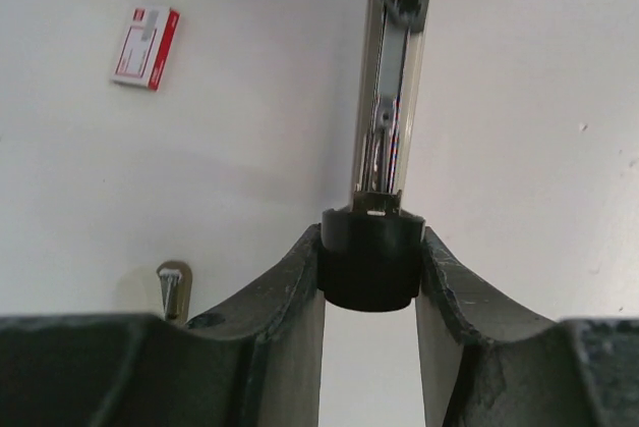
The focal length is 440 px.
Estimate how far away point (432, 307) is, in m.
0.097
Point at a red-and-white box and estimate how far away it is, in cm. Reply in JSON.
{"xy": [151, 29], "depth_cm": 35.3}
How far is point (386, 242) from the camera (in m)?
0.114
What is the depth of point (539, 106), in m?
0.301
